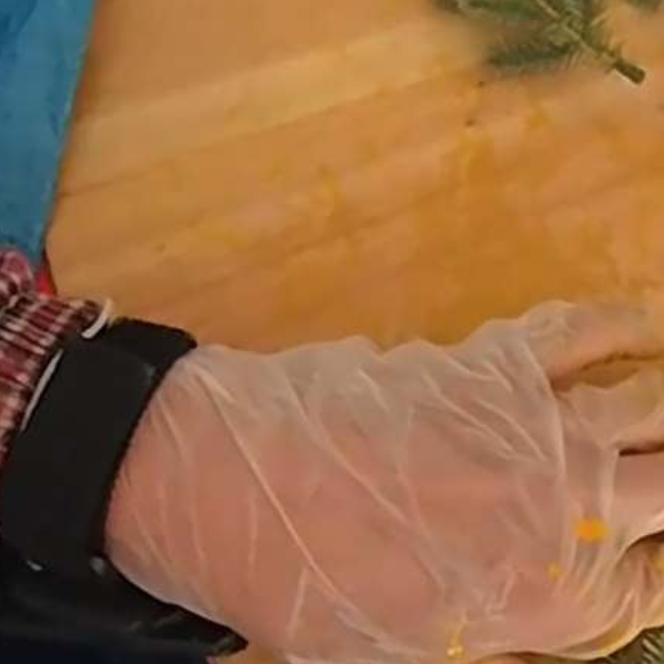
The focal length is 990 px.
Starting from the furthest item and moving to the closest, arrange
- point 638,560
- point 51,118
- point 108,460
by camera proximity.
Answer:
point 51,118
point 638,560
point 108,460

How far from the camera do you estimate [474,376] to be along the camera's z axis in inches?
9.29

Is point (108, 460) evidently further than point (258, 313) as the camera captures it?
No

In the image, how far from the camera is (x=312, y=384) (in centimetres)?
23.0

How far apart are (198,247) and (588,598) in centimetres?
15.3

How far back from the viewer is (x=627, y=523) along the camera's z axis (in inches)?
9.06

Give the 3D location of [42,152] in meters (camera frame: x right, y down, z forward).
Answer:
(-0.086, -0.052, 0.297)

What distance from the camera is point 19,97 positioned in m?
0.296

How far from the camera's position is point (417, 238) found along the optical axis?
30.4 cm

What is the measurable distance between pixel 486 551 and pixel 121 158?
0.558ft

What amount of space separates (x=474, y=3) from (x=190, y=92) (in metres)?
0.089

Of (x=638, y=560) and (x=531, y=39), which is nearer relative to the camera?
(x=638, y=560)

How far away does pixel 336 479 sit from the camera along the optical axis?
210mm

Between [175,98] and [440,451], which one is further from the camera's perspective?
[175,98]

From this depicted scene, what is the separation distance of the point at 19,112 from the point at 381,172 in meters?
0.109

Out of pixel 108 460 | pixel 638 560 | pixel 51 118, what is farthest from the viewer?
pixel 51 118

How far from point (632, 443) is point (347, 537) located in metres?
0.077

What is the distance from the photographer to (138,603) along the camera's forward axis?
22.0 cm

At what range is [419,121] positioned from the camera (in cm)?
31.4

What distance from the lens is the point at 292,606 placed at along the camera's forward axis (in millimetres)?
208

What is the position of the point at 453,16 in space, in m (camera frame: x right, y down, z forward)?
(0.038, -0.098, 0.324)

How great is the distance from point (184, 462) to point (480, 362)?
7.7 cm

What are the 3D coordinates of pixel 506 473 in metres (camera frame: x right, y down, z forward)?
(0.039, 0.032, 0.221)
